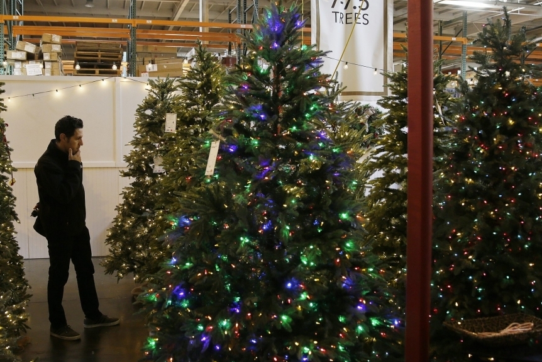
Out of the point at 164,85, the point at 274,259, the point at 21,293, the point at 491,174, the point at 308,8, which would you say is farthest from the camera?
the point at 308,8

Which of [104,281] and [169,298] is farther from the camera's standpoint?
[104,281]

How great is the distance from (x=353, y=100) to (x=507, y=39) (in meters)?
1.39

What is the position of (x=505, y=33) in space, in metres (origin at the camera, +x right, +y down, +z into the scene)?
(1.10, -0.69, 2.55)

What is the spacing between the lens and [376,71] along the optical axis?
12.1 feet

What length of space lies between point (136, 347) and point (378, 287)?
8.48 ft

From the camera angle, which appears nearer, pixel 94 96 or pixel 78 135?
pixel 78 135

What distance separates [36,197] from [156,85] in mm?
3089

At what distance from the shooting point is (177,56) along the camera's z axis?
18.2 m

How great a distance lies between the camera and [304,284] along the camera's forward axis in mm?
1933

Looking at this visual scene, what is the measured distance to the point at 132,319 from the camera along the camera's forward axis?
4782 mm

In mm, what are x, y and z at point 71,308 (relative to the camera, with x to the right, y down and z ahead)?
(-1996, 1270, 5129)

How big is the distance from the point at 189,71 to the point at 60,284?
216 centimetres

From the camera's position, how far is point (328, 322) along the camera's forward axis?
196cm

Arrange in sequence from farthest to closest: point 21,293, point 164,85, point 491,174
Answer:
point 164,85
point 21,293
point 491,174

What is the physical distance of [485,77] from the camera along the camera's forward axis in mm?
2544

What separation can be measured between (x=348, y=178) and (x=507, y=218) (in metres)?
0.73

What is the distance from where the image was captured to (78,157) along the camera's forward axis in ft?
13.6

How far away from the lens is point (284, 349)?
193 cm

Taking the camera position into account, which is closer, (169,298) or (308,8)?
(169,298)

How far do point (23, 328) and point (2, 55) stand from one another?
4.94 meters

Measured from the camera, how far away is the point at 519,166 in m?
2.35

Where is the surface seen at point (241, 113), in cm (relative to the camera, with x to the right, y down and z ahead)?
(-12, -27, 209)
